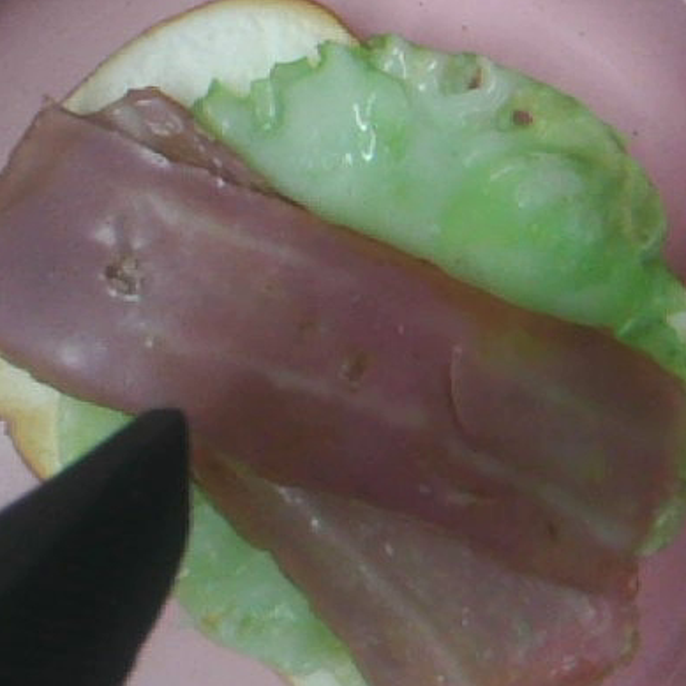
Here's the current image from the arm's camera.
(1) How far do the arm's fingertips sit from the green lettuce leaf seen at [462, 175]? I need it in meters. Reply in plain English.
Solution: I'd put it at 0.061 m.
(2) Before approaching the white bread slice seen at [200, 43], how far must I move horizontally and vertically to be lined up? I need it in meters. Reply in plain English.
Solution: The move is 0.046 m to the left and 0.050 m up.
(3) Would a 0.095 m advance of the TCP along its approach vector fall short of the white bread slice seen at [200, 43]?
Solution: no
